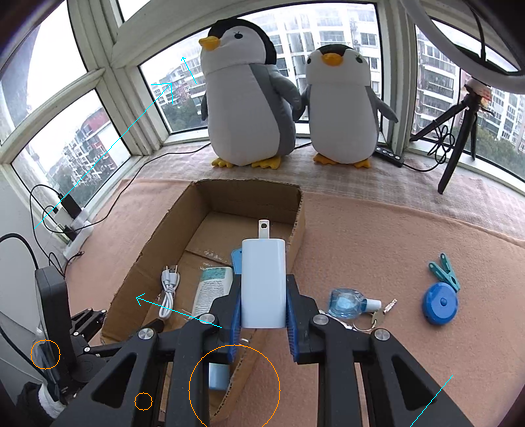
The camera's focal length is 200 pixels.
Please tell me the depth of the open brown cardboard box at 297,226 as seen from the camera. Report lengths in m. From the viewpoint of this photo, the open brown cardboard box at 297,226 is 0.197 m away.
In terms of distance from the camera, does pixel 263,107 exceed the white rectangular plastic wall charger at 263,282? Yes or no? Yes.
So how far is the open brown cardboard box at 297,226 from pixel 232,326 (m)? The vector from the open brown cardboard box at 297,226 to pixel 232,326 has a length of 0.136 m.
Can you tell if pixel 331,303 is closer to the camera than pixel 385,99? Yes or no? Yes.
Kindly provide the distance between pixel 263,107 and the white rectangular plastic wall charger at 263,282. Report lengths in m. Pixel 263,107 and the white rectangular plastic wall charger at 263,282 are 0.305 m apart.
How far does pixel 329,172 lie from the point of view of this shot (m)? Judging by eye, pixel 329,172 is 0.332 m from the camera.
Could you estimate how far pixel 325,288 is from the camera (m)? Measured from the camera, pixel 325,288 is 0.211 m away.
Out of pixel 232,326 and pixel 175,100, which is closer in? Between pixel 232,326 and pixel 175,100, the one that comes first in depth is pixel 232,326.
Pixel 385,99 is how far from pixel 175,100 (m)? The estimated distance from pixel 385,99 to pixel 175,100 is 0.567 m.
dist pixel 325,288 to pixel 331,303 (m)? Going straight from pixel 325,288 to pixel 331,303 covers 0.026 m.
